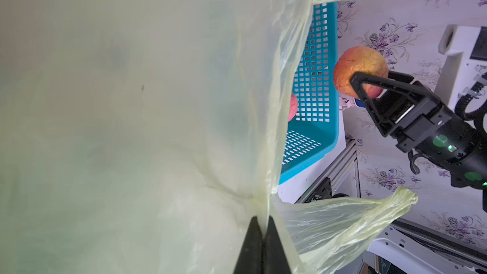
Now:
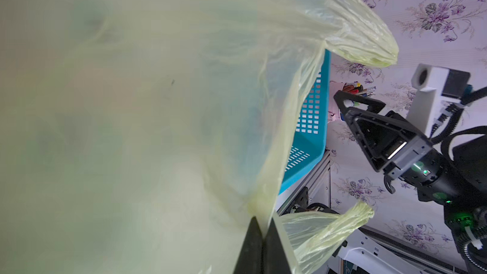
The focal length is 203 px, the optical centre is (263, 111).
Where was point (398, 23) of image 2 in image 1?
out of view
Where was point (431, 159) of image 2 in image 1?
moved
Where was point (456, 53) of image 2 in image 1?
out of view
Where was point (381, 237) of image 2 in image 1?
[420, 230]
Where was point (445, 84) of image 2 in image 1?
moved
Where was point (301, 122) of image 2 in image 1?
[312, 111]
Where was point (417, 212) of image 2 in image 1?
[461, 202]
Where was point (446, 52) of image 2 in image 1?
[483, 18]
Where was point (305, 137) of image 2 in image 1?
[317, 126]
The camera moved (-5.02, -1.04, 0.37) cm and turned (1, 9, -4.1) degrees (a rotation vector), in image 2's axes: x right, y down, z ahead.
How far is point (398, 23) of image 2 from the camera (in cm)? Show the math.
In image 1: out of view, so can't triangulate
Depth by eye ≈ 58.1 cm
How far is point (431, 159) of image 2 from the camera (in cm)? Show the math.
In image 1: it moved, so can't triangulate
Depth by eye ≈ 24.9 cm
